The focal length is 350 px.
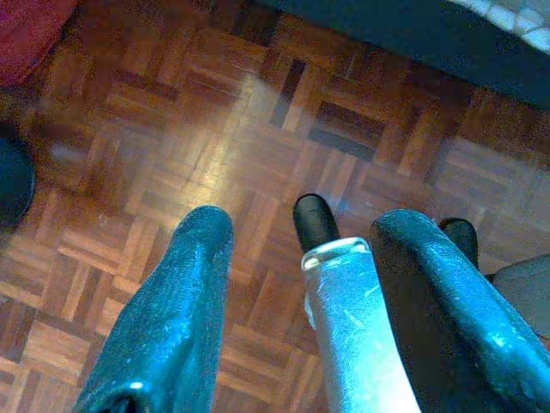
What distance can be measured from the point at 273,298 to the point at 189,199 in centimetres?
25.3

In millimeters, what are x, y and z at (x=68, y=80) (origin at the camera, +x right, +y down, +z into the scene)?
(-406, -241, 670)

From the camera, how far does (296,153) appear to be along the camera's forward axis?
0.661 m

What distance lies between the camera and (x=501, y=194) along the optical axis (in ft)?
2.132

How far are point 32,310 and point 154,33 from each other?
0.607 m

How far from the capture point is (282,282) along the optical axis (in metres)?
0.680

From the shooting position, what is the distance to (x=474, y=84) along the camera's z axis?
634mm

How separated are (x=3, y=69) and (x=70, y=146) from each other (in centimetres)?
16.1

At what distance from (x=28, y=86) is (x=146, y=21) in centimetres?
26.3

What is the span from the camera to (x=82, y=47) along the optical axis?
2.178ft

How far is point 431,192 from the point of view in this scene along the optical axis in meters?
0.656

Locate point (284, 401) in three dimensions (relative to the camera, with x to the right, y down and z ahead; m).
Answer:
(0.014, 0.395, 0.698)

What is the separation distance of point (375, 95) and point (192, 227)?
63.4 centimetres

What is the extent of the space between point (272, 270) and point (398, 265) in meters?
0.606

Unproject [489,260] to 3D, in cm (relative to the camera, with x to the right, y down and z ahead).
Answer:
(40.3, 10.5, 66.1)

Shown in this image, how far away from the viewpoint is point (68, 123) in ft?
2.221

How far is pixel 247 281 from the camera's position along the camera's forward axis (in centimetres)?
68.3

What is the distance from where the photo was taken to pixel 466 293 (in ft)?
0.202
